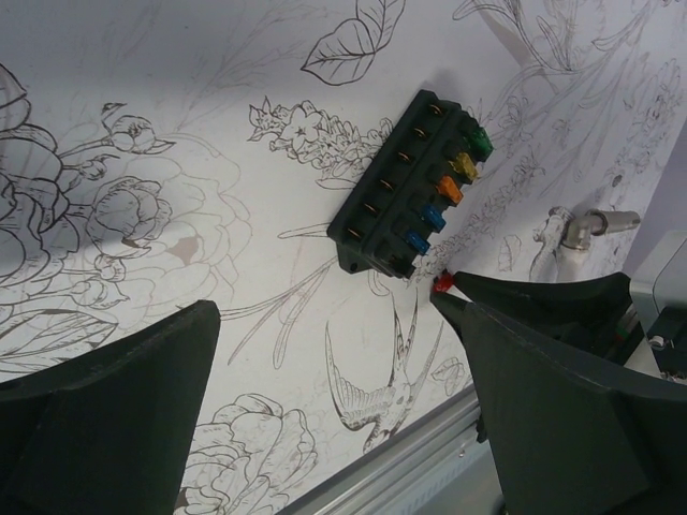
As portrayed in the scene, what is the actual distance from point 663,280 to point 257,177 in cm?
17.1

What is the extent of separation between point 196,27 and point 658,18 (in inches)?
16.64

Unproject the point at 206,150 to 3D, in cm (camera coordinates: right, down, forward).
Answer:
(-5.4, -4.3, 16.5)

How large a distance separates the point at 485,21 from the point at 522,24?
3.8 cm

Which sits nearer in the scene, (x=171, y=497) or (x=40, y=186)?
(x=171, y=497)

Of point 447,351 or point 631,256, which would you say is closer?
point 447,351

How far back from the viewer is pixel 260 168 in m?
0.18

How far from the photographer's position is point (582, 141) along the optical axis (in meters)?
0.37

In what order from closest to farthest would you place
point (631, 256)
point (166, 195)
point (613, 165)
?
point (166, 195) → point (613, 165) → point (631, 256)

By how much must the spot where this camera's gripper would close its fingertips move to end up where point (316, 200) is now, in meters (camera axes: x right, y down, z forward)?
(-0.008, -0.047, 0.060)

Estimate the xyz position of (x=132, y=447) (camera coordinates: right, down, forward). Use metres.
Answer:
(-0.046, 0.041, 0.090)

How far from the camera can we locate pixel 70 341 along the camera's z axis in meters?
0.16

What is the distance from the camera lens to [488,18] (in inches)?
9.24

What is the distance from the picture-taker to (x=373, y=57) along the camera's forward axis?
196mm

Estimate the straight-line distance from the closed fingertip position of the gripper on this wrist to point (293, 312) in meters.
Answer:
0.09

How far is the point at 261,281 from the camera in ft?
0.69

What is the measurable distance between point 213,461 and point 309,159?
0.18 m

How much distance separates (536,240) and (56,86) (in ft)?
1.26

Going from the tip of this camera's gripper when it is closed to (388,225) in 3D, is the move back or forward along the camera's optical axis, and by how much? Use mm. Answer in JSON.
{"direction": "forward", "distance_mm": 62}

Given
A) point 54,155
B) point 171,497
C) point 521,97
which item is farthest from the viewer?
point 521,97

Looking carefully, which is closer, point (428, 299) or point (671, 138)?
point (428, 299)

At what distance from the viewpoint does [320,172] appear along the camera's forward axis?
204mm

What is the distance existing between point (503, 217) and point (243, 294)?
0.23 meters

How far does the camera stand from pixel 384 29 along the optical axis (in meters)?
0.19

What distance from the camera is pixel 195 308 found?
0.440 feet

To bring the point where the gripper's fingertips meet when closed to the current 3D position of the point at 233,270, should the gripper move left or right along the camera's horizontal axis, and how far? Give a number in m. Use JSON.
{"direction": "left", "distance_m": 0.045}

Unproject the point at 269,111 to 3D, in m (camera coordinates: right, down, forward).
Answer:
(-0.031, -0.062, 0.175)
